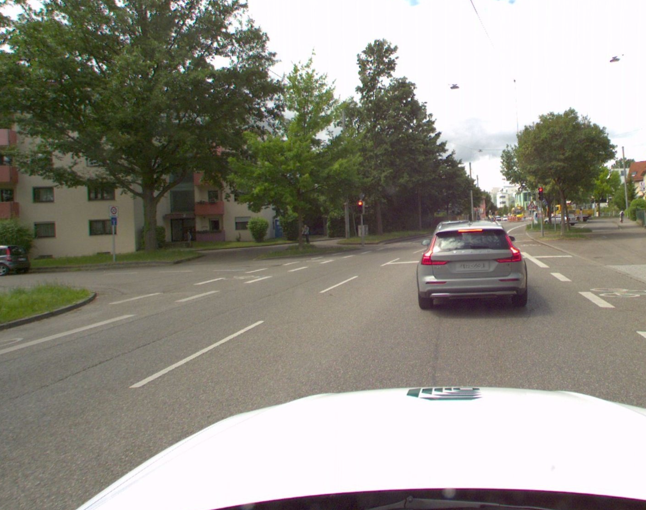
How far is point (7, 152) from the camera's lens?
41123 mm

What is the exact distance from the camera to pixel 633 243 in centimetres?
1704

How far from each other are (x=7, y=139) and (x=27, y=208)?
5219mm

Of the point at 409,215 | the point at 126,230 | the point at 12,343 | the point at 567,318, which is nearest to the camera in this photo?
the point at 567,318

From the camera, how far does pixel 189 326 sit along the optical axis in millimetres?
8416

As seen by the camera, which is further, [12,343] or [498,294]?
[12,343]

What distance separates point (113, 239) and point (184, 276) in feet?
79.9

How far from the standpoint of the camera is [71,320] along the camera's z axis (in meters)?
10.3

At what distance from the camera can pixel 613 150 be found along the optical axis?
21853mm

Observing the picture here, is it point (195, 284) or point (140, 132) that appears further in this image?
point (140, 132)

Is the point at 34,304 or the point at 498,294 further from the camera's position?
the point at 34,304

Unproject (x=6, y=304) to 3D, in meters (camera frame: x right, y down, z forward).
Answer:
(-6.16, 0.92, 11.16)

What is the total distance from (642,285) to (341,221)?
38.6 m

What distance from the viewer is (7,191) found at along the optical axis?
42496 millimetres

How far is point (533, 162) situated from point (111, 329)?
76.7 feet

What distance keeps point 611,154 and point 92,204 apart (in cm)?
3791

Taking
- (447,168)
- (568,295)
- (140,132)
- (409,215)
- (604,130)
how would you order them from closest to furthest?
(568,295) < (604,130) < (140,132) < (447,168) < (409,215)

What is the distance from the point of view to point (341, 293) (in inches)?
407

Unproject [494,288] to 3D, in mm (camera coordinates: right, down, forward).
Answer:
(2642, 533, 6468)

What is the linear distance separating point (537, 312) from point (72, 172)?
3418 centimetres

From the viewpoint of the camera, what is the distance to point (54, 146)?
117 ft

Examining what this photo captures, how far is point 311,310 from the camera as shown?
28.0ft

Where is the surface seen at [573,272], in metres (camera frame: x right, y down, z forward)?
(6.61, 0.51, 10.64)
